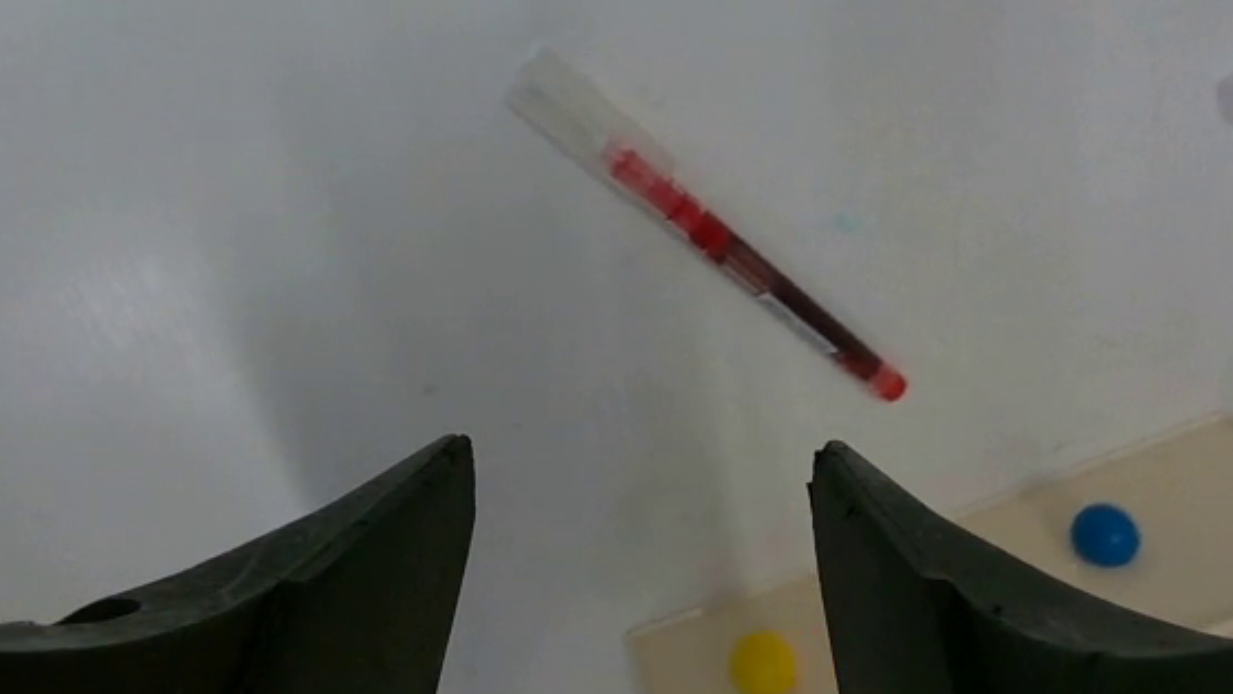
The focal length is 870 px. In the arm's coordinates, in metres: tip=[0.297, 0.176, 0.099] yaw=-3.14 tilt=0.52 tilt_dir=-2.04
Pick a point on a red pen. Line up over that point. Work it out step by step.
Red pen: at (553, 98)
Going straight down, the gripper lands at: (568, 289)
Error right in the image ≈ -0.001 m
Error up in the image ≈ 0.049 m
Image right, in the arm's axes = (cos(yaw), sin(yaw)) = (cos(-3.14), sin(-3.14)) = (-1.000, -0.002)
Image up, in the arm's axes = (-sin(yaw), cos(yaw)) = (0.002, -1.000)
Move = error right × image right + error up × image up = -0.001 × (-1.000, -0.002) + 0.049 × (0.002, -1.000) = (0.001, -0.049) m
Target = tip + move = (0.297, 0.176) + (0.001, -0.049) = (0.298, 0.127) m
Length of the move = √(0.001² + (-0.049)²) = 0.049 m
Already lined up (within 0.02 m)? 0.049 ≥ 0.02, so no
